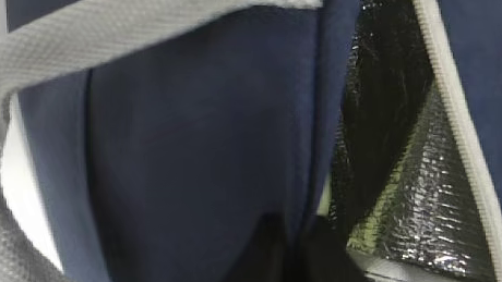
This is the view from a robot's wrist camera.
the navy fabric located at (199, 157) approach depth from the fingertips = 20 mm.
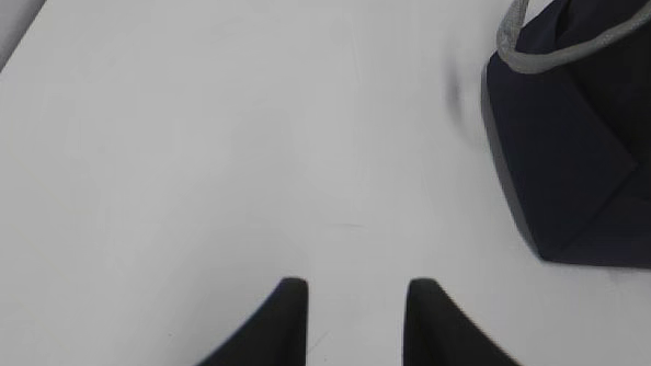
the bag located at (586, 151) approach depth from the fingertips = 240 mm.
